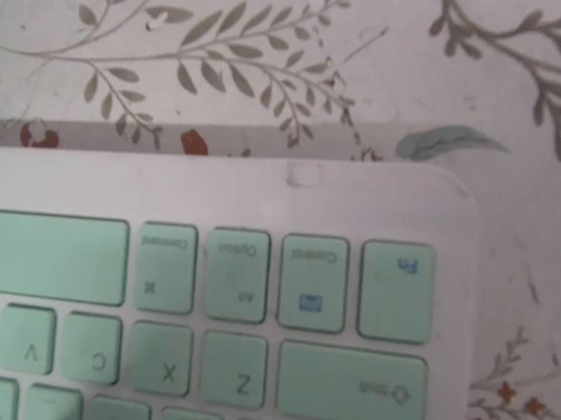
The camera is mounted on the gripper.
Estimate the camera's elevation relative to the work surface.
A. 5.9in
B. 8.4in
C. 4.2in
C
